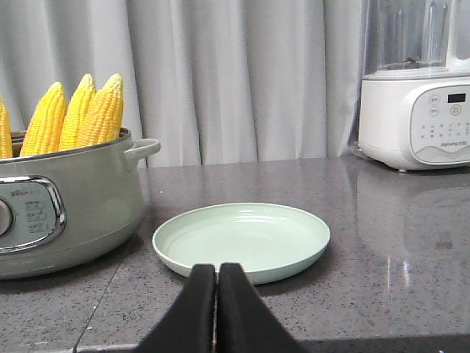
How far is the pot from the end effector fingertips (inches)? -> roughly 13.2 inches
Along the approach vector, what's the offset from the TCP to the green plate (inches)? -> roughly 13.1 inches
sideways move needed to align with the green plate (inches)? -> right by 2.7 inches
